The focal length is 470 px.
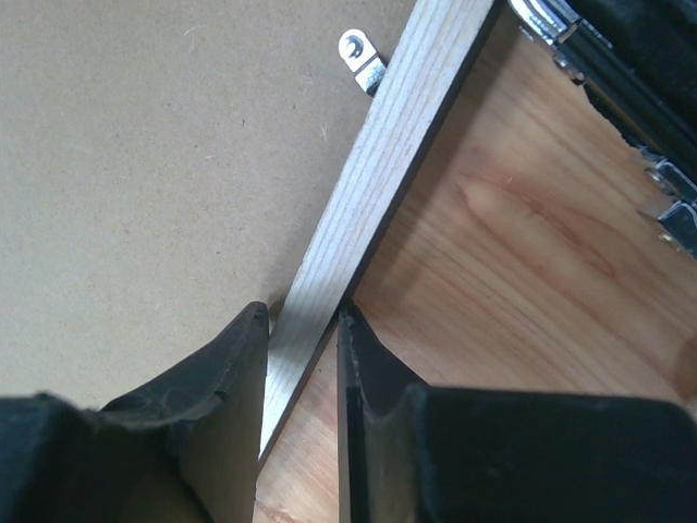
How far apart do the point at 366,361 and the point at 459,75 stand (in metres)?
0.071

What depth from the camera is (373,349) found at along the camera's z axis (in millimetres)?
102

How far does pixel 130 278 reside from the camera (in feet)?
0.565

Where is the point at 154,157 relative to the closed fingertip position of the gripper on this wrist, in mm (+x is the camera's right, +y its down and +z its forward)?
(-49, -52, 4)

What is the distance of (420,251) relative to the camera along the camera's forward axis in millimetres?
140

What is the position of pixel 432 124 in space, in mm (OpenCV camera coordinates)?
(21, -35, 120)

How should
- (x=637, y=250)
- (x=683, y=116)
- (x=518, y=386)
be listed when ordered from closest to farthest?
(x=683, y=116) < (x=637, y=250) < (x=518, y=386)

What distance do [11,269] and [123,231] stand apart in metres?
0.071

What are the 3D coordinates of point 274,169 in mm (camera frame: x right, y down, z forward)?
(-23, -28, 141)

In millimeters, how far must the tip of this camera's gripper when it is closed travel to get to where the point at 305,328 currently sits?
5

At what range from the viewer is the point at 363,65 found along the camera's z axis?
12.3cm

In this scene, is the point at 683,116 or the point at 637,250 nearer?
the point at 683,116

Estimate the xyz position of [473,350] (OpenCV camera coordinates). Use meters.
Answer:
(0.037, 0.027, 0.144)

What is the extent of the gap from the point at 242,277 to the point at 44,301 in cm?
10.3

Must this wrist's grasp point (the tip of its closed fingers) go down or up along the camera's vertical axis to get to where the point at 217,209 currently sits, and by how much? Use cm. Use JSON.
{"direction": "up", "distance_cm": 3.4}

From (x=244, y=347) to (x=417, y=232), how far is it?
0.062 m

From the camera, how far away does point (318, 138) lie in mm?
134

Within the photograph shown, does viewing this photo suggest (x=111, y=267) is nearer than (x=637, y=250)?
No

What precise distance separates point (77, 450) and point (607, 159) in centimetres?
12.3

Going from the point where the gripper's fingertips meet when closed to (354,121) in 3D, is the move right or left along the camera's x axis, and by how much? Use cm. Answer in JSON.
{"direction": "right", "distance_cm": 1.8}

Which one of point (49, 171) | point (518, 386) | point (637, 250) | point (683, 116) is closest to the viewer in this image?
point (683, 116)

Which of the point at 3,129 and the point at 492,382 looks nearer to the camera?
the point at 492,382

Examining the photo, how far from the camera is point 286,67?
0.427ft

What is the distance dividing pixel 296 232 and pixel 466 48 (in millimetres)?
70

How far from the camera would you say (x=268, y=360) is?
0.515 ft

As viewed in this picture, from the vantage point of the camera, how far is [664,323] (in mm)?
124

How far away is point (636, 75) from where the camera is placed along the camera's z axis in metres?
0.079
